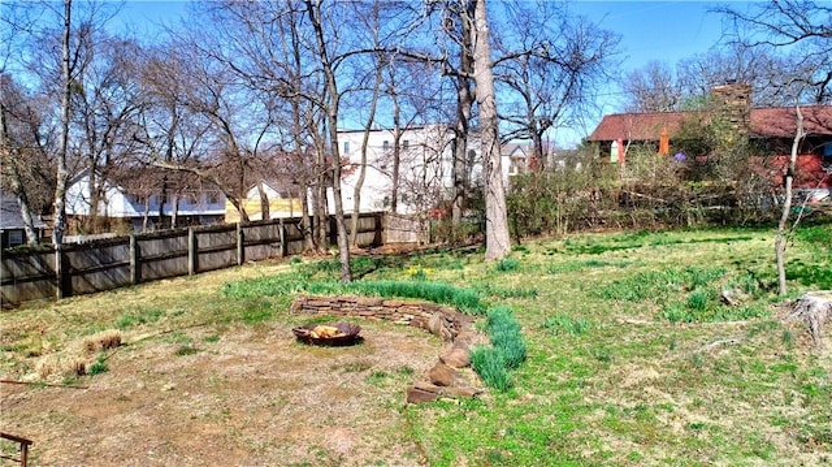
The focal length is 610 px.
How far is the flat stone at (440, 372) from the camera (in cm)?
498.8
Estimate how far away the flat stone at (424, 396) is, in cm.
478.1
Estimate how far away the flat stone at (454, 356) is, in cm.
537.5
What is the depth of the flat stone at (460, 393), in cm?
467.2
